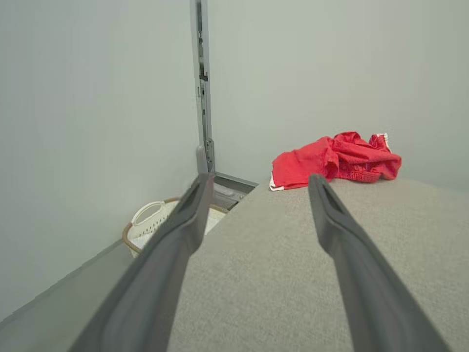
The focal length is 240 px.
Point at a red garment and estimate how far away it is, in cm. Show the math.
Pixel: (345, 158)
Endpoints: (272, 163), (396, 154)
Size in pixels = sqrt((396 - 272)^2 + (163 - 154)^2) = 124 px
Actual size ≈ 24.8 cm
Depth = focal length * actual size / size in pixels = 240 * 24.8 / 124 = 48.0 cm
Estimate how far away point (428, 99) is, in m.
0.648
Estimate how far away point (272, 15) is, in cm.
74.4
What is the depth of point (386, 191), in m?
0.434
